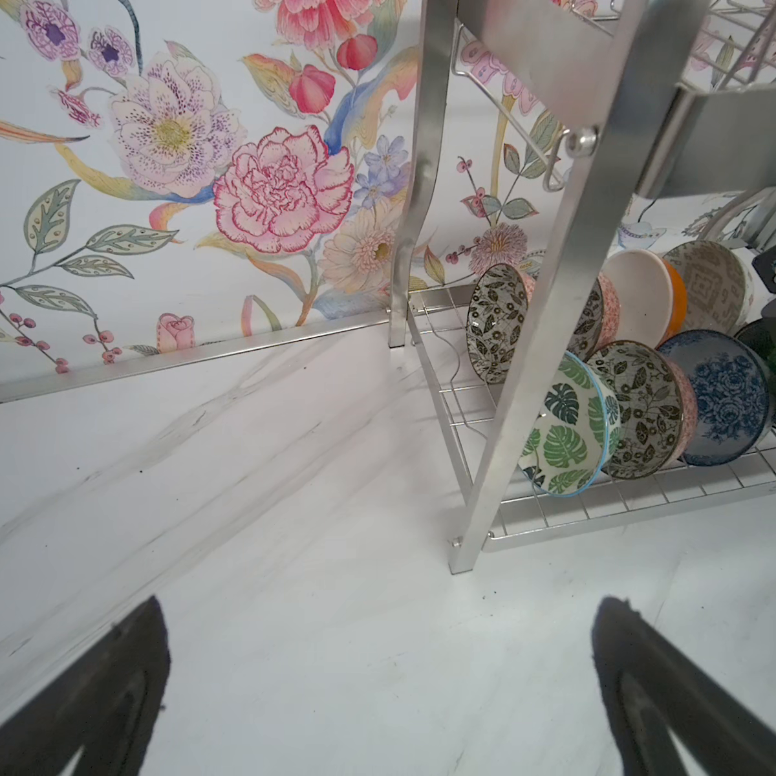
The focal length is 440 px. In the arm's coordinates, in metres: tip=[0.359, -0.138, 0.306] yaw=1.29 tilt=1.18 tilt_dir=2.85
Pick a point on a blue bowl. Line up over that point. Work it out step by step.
Blue bowl: pixel (725, 370)
Spot straight below the gripper: (377, 734)
Gap right in the picture ≈ 0.322 m
Gap up in the picture ≈ 0.244 m
Picture right, in the arm's axes = (cos(yaw), sin(yaw)) = (cos(1.29), sin(1.29)) = (0.277, 0.961)
Picture up, in the arm's axes = (-sin(yaw), cos(yaw)) = (-0.961, 0.277)
Move = gap right × picture right + gap up × picture up = 0.322 × (0.277, 0.961) + 0.244 × (-0.961, 0.277) = (-0.145, 0.377) m
Goal = tip + move = (0.359, -0.138) + (-0.145, 0.377) = (0.214, 0.239) m
Distance to move = √((-0.145)² + 0.377²) = 0.404 m
Lined up before moving (within 0.02 m)? 0.404 ≥ 0.02, so no
